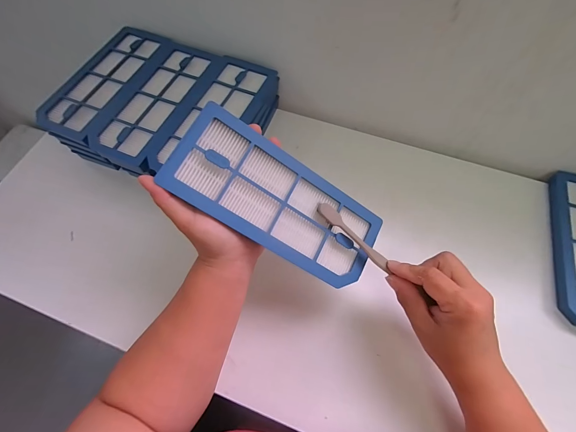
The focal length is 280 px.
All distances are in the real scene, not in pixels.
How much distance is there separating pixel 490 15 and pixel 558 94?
12.2 centimetres

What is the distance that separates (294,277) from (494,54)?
0.329 metres

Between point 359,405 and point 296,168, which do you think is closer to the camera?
point 296,168

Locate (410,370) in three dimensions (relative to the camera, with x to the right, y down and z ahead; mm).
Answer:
(134, 169, 308)

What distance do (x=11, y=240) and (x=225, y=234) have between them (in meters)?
0.395

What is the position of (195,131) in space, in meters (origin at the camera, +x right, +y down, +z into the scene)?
(-0.079, -0.071, 0.239)

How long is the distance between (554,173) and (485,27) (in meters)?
0.246

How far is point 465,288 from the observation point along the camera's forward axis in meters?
0.230

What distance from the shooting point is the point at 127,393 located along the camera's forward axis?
243 millimetres

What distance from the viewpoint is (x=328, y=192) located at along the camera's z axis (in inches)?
11.07

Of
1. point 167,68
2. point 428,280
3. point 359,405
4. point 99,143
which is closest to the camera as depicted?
point 428,280

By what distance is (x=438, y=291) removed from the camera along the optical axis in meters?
0.230

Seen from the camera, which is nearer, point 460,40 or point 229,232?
point 229,232

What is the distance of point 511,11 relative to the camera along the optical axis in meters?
0.270

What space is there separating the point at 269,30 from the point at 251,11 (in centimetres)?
9.1

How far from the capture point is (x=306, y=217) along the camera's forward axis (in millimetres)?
271

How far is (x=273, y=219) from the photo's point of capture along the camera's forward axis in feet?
0.847

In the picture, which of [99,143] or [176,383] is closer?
[176,383]

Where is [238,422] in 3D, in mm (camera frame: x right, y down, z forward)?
(-58, 244, 333)

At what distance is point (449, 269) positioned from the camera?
0.802ft

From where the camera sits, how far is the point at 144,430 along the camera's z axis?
232 mm

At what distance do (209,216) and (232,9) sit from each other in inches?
46.04

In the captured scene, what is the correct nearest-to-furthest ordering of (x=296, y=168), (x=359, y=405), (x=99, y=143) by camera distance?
(x=296, y=168), (x=359, y=405), (x=99, y=143)
